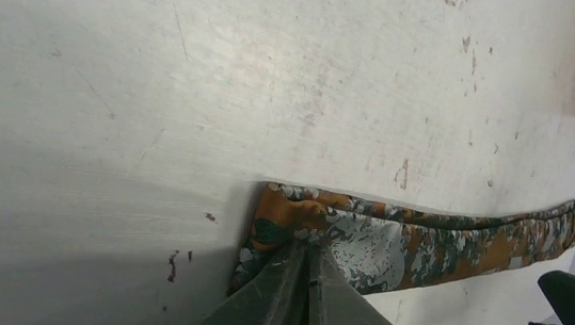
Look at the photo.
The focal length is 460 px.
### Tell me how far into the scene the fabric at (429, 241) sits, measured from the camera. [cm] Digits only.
22.9

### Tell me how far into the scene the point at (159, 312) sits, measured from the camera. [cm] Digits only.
12.1

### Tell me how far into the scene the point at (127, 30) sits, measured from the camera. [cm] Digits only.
10.0

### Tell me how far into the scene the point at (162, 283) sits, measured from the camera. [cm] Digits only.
12.0

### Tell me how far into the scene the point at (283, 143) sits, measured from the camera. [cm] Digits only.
14.2

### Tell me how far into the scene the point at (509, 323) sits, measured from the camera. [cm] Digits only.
44.6

